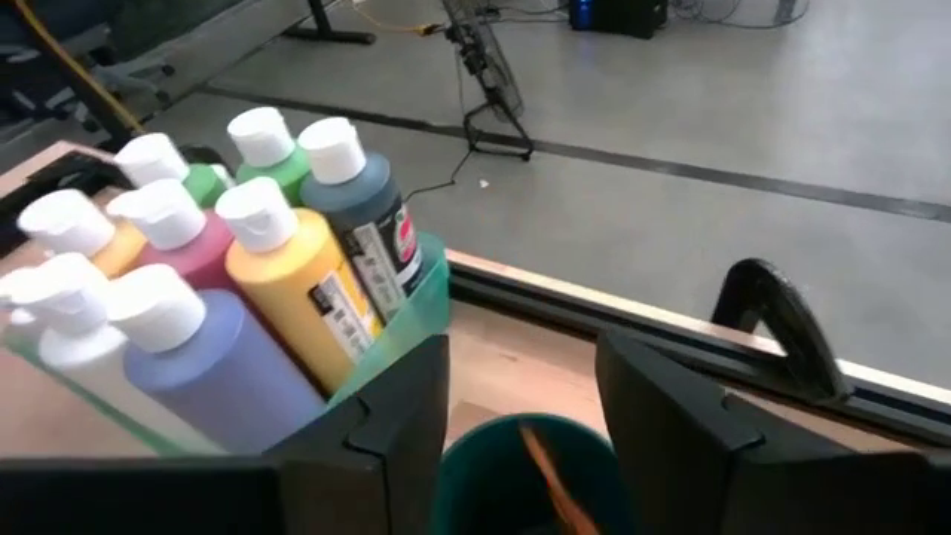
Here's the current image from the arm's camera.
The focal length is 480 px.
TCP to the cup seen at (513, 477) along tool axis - 6.6 cm
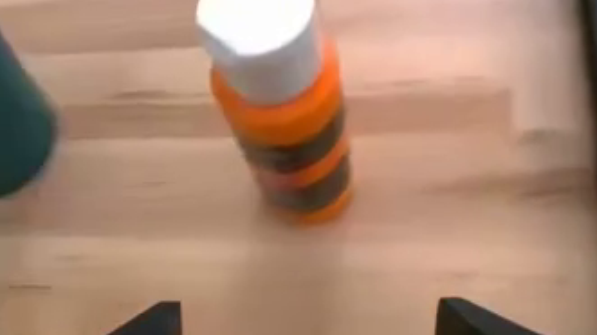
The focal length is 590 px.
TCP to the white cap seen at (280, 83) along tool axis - 4.3 cm
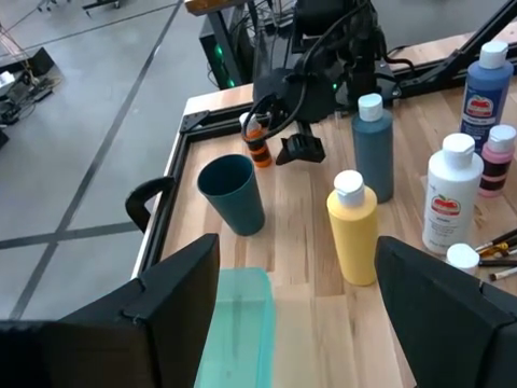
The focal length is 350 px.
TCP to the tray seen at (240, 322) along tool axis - 26.2 cm
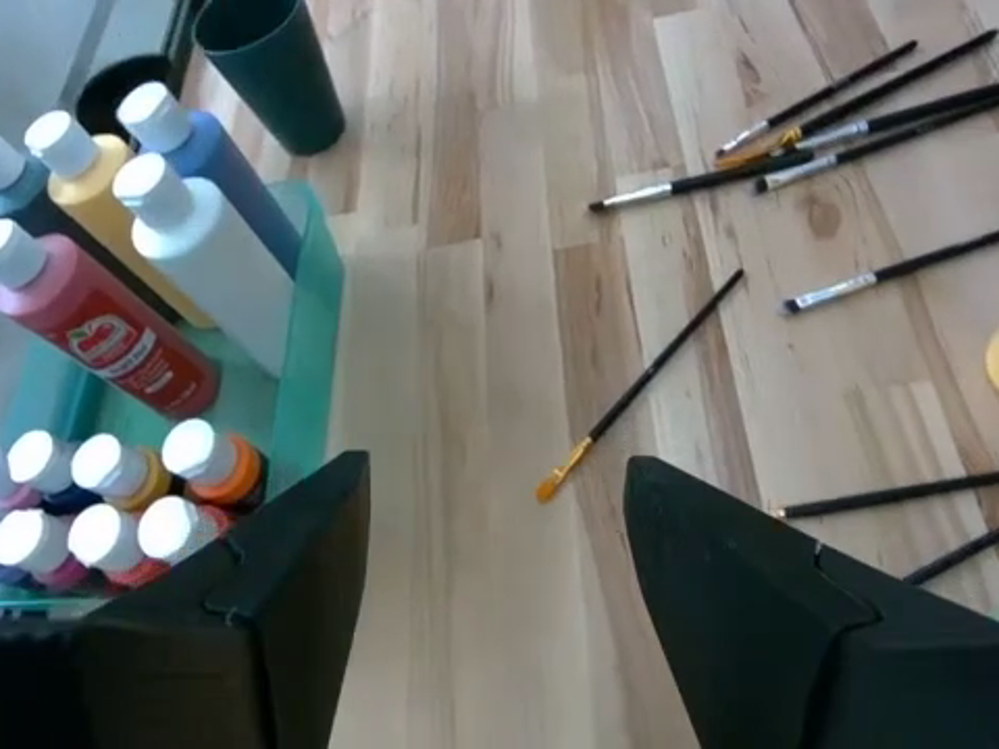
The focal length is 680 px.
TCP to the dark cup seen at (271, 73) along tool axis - 39.5 cm
